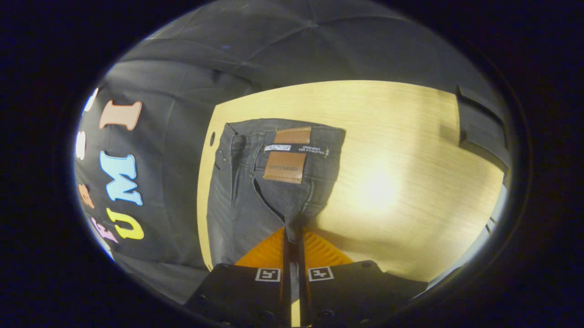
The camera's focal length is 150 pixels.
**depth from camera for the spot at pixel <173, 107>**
51.0 cm

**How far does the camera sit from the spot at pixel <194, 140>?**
68.4 cm

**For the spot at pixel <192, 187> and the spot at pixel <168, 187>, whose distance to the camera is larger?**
the spot at pixel <192, 187>

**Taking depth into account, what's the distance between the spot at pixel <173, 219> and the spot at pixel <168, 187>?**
28.5 cm

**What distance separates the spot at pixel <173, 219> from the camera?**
75.5 cm

